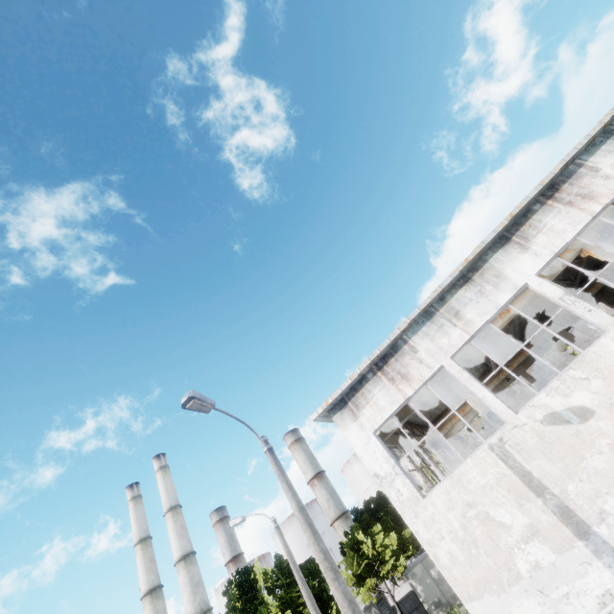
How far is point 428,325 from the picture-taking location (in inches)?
478

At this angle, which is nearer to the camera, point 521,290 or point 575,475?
point 575,475

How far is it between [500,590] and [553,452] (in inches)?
161

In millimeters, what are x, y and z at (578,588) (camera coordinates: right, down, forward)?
(6921, 7191, 7840)

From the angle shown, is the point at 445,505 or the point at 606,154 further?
the point at 606,154

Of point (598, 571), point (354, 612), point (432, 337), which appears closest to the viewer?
point (354, 612)

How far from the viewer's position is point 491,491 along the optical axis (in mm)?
9391

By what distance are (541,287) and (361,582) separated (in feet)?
96.9

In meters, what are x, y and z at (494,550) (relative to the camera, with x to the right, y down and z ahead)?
(5.44, 7.06, 8.91)

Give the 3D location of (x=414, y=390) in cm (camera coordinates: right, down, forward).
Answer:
(406, 316, 1156)

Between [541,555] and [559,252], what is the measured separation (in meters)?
9.35

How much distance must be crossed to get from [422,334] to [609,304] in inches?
865

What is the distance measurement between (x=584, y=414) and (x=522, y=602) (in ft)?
17.6

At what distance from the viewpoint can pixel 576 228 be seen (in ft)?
34.8

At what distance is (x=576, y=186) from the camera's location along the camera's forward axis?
11.1m

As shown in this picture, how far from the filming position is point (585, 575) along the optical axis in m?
7.85

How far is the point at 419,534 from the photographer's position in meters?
9.96

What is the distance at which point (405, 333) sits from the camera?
12.5m

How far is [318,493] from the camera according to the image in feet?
261

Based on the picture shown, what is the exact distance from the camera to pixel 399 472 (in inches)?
429

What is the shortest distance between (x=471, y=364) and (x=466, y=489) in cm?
1483

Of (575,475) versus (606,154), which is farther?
(606,154)

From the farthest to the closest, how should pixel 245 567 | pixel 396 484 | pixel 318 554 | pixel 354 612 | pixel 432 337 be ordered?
pixel 245 567
pixel 432 337
pixel 396 484
pixel 318 554
pixel 354 612
